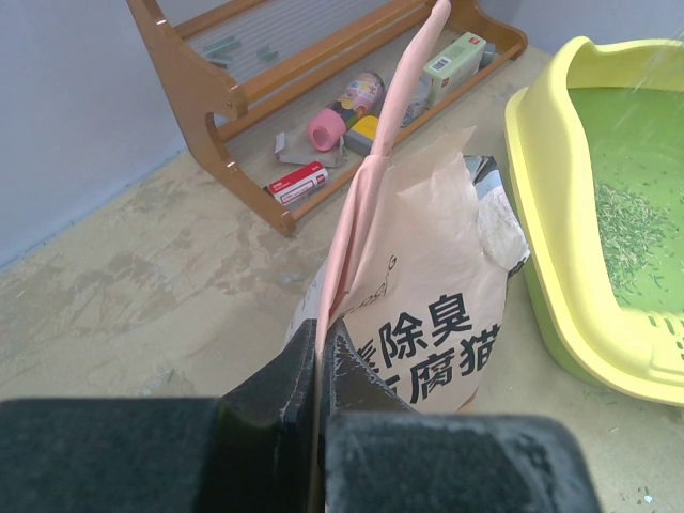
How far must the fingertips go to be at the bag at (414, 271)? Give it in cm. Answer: 5
